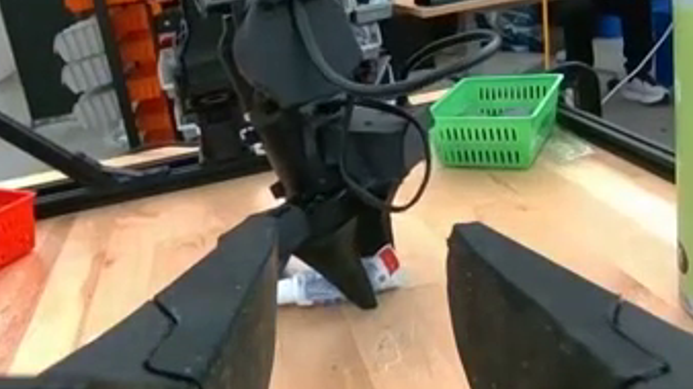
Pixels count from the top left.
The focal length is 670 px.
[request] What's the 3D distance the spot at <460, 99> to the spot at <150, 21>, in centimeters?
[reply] 206 cm
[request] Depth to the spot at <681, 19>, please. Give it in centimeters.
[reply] 35 cm
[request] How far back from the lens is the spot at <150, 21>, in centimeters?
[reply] 251 cm
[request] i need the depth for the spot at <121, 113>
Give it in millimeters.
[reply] 2641 mm
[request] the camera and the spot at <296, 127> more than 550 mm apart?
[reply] Nope
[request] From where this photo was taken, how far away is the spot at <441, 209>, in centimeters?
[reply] 60 cm
